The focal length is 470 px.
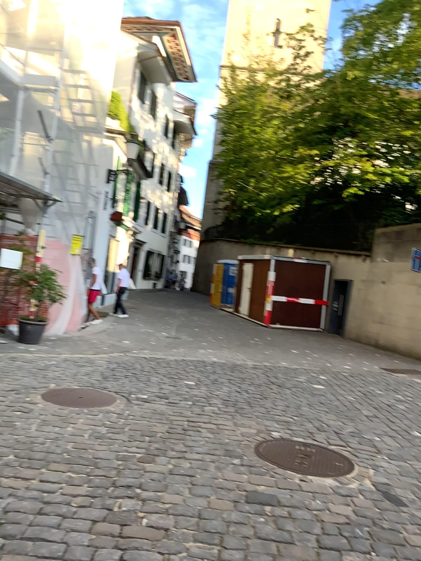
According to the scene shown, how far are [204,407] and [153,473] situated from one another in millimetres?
1645

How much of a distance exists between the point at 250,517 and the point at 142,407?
201 centimetres

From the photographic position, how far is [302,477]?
3217 mm

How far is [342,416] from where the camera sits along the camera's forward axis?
191 inches

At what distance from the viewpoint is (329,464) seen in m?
3.42

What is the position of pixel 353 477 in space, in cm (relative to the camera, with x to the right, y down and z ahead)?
(101, 144, 331)

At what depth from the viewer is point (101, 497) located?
2.65 meters

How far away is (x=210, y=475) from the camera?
308 centimetres

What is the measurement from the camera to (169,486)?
9.38 feet

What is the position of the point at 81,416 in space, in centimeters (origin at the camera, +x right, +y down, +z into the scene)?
(-110, 121, 399)

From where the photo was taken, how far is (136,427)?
3.87 metres

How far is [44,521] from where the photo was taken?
2.36 meters

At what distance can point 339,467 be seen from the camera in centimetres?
340

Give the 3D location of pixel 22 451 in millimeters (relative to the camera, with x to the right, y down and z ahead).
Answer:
(-1274, 1202, 3176)
